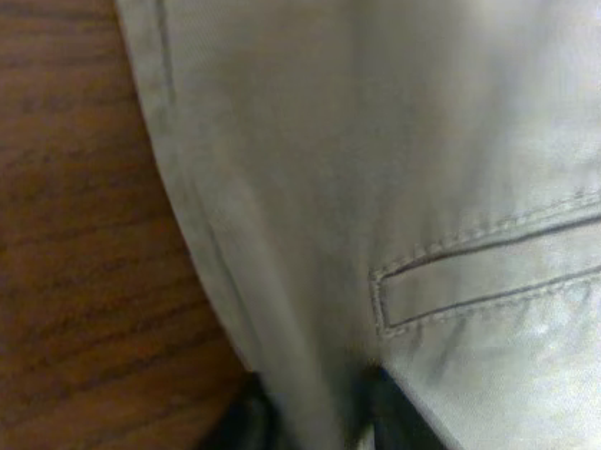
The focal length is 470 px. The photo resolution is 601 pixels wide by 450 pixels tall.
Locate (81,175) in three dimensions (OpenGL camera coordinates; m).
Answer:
(-0.038, 0.008, -0.082)

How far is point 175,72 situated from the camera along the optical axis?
0.284 ft

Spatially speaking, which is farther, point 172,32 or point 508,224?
point 508,224

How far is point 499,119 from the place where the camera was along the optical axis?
10.7cm

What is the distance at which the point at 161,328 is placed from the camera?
0.287ft

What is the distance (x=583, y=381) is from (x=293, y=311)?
80mm

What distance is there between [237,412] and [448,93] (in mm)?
78

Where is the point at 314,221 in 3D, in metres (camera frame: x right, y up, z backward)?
(0.003, 0.001, -0.093)

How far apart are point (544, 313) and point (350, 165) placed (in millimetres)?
60

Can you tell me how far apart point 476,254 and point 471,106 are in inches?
1.32

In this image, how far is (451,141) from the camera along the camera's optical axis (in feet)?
0.337

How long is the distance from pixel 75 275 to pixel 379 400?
2.25 inches

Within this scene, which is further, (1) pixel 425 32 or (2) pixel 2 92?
(1) pixel 425 32

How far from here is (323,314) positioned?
93 mm

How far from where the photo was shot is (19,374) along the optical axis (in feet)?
0.258

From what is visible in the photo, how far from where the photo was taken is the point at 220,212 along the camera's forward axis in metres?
0.089

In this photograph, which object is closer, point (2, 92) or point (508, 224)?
point (2, 92)

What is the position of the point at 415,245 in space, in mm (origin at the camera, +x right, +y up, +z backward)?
(25, -5, -100)

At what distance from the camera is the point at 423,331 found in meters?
0.099

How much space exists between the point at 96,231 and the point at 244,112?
34mm

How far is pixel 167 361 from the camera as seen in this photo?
8.8 cm
